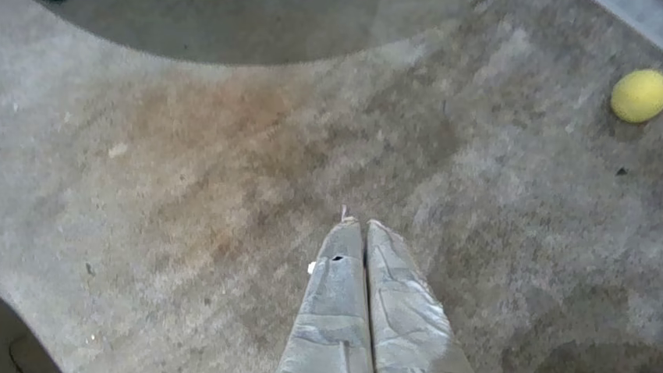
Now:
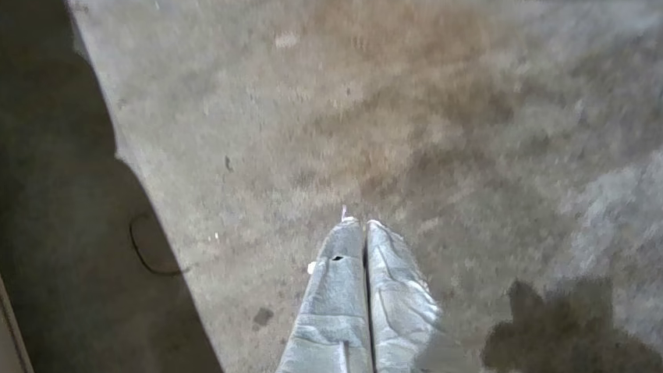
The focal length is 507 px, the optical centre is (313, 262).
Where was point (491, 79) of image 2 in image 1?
[300, 133]
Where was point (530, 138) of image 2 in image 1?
[347, 172]
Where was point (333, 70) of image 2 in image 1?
[164, 163]
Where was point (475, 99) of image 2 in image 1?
[291, 154]
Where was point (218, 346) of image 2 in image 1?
out of view
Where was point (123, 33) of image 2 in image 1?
out of view
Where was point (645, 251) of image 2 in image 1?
[473, 240]
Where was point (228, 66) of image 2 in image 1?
[71, 185]
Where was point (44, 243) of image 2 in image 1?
out of view
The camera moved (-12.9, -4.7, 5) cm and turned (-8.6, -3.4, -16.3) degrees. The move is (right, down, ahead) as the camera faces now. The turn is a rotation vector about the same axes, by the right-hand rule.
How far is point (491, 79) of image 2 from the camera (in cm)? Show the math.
Same point in image 1: (300, 133)
Lens distortion: small
With the camera's turn undone = (300, 133) rotated by (8.6, 3.4, 16.3) degrees = (380, 55)
Parallax in x = 380 − 491 = -111 px
Pixels from centre = 380 − 313 = 67 px
Depth = (focal length × move right − pixels from centre × move ahead) ÷ parallax = (507 × (-12.9) − 67 × 5) ÷ (-111) = (-6540.3 − 335) ÷ (-111) = -6875.3 ÷ (-111) = 61.9 cm
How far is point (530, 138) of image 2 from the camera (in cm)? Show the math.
Same point in image 1: (347, 172)
Lens distortion: small
With the camera's turn undone = (347, 172) rotated by (8.6, 3.4, 16.3) degrees = (415, 109)
Parallax in x = 415 − 530 = -115 px
Pixels from centre = 415 − 313 = 102 px
Depth = (focal length × move right − pixels from centre × move ahead) ÷ parallax = (507 × (-12.9) − 102 × 5) ÷ (-115) = (-6540.3 − 510) ÷ (-115) = -7050.3 ÷ (-115) = 61.3 cm
